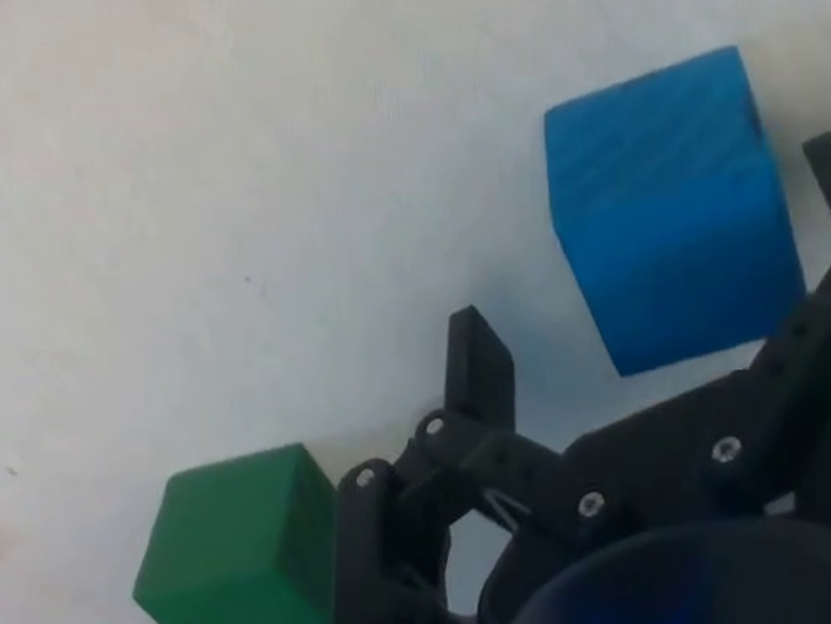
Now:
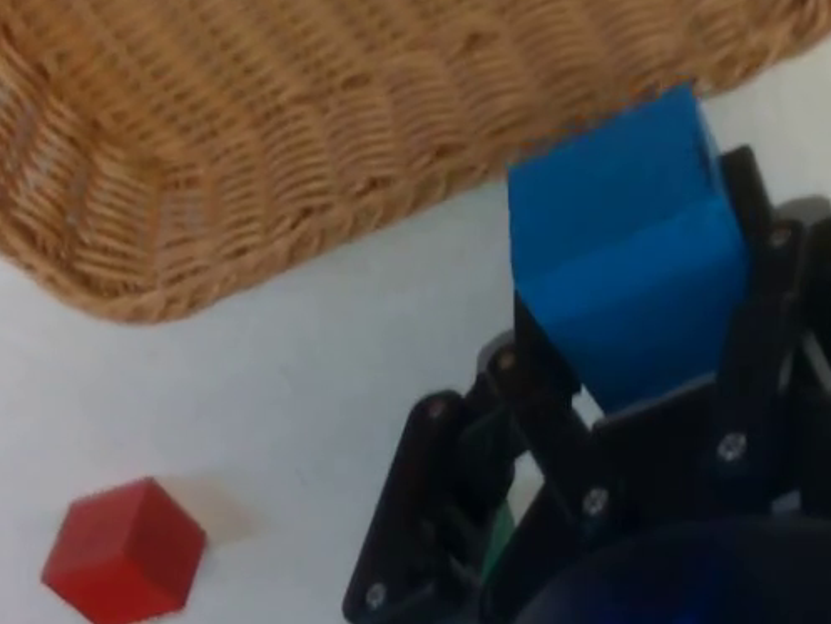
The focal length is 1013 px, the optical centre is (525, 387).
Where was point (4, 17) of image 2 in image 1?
out of view
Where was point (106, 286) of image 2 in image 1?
out of view
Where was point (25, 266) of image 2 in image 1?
out of view
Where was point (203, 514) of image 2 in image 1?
out of view
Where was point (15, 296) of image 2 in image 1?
out of view
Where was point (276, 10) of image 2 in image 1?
out of view
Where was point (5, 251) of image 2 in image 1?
out of view
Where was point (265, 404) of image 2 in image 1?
out of view
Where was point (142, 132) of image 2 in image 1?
out of view
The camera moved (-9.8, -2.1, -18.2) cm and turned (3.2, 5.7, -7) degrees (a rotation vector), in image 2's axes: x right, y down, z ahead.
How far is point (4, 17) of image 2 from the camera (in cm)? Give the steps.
Same point in image 1: out of view, so can't triangulate
Depth ≈ 34.2 cm
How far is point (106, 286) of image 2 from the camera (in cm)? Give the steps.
Same point in image 1: out of view, so can't triangulate
Depth ≈ 36.7 cm
